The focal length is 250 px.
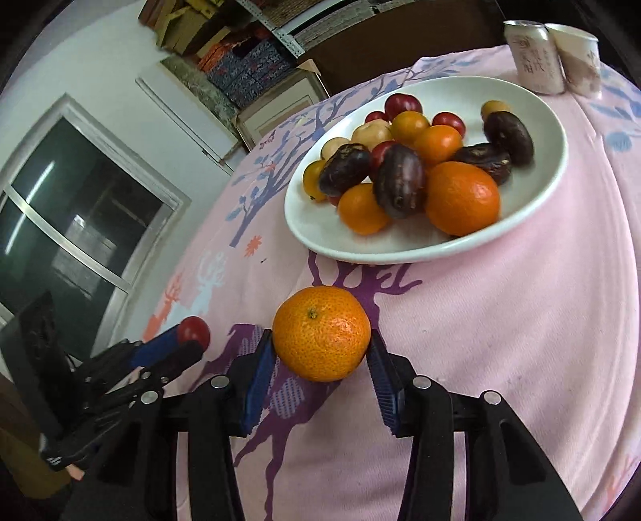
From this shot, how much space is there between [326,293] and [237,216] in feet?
1.048

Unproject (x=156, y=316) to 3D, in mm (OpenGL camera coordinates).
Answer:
(-312, -82, -385)

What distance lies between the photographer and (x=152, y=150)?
0.980 m

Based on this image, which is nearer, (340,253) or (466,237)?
(466,237)

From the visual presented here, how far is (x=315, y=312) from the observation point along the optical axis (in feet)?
0.355

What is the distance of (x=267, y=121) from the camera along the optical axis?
1148 mm

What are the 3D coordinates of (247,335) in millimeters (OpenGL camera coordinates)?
(-69, -57, -216)

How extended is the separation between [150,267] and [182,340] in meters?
1.185

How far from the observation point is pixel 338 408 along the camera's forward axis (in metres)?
0.131

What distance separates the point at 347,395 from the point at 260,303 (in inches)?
4.97

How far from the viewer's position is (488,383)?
0.297 ft

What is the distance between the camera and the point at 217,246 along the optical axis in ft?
1.204

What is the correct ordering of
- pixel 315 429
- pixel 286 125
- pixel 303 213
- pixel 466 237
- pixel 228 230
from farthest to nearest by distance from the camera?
1. pixel 286 125
2. pixel 228 230
3. pixel 303 213
4. pixel 315 429
5. pixel 466 237

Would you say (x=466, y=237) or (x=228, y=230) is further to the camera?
(x=228, y=230)

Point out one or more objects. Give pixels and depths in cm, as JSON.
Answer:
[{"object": "mandarin", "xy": [321, 333], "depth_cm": 10.4}]

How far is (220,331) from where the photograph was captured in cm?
24.7

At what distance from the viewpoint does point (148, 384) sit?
4.66 inches

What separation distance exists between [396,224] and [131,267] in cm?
136.6
